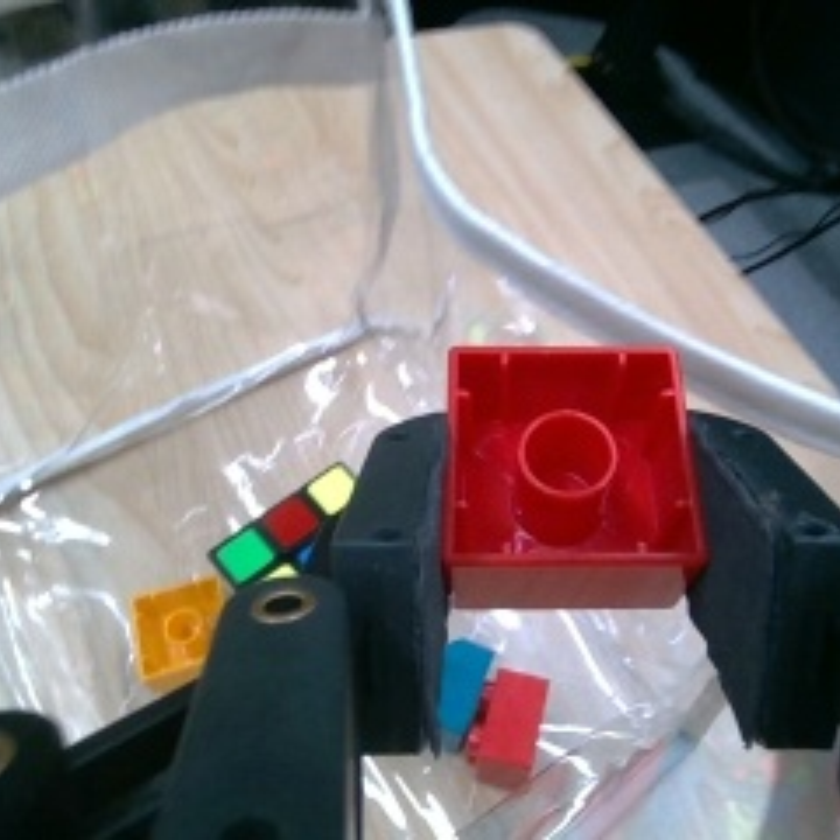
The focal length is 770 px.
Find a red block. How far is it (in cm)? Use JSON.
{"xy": [572, 530], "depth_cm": 9.9}
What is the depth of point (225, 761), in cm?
5.1
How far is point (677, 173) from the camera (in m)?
1.552
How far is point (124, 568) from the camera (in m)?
0.299
